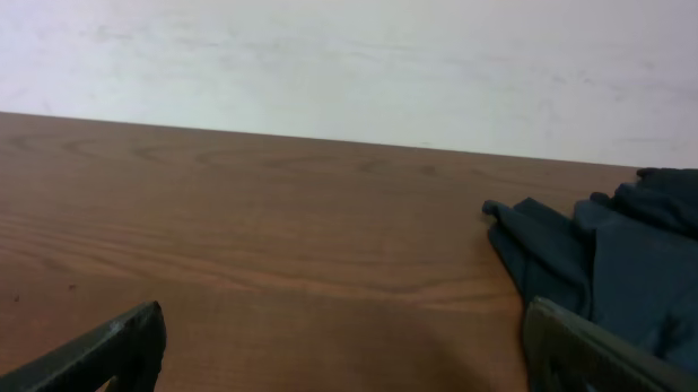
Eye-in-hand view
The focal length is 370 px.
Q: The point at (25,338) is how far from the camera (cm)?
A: 26.4 centimetres
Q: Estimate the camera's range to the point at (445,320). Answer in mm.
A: 312 millimetres
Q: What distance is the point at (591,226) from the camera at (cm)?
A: 37.1 centimetres
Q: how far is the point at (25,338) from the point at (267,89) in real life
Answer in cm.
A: 43.1 centimetres
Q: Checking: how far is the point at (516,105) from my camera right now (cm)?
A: 57.2 centimetres
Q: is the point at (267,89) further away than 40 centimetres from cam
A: yes
